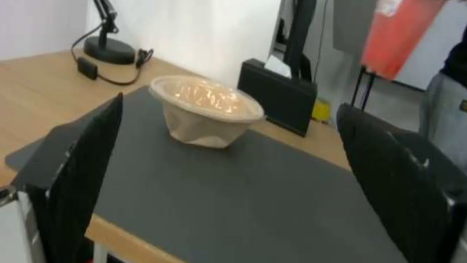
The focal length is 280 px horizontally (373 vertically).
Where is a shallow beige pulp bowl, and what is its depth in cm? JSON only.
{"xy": [208, 113], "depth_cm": 44.8}
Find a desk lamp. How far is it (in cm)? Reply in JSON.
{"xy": [105, 49], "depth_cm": 77.8}
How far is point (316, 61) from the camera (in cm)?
288.8
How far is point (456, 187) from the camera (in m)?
0.076
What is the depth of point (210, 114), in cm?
44.9
